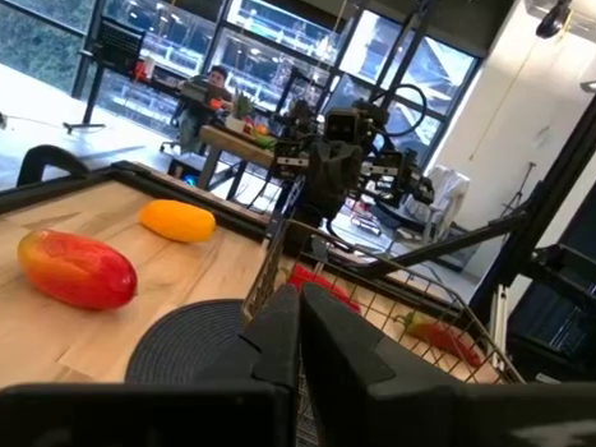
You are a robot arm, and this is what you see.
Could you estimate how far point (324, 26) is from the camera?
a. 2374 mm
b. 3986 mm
b. 3986 mm
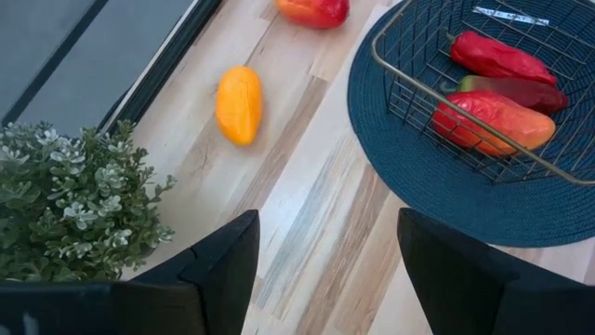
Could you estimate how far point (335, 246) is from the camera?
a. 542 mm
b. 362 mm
b. 362 mm
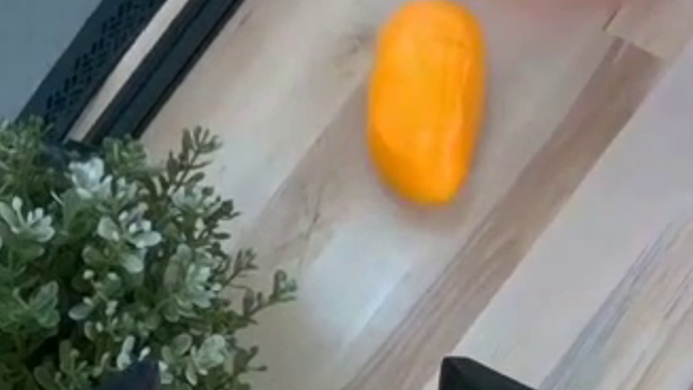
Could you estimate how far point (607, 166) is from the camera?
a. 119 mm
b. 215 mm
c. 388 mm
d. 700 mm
c. 388 mm
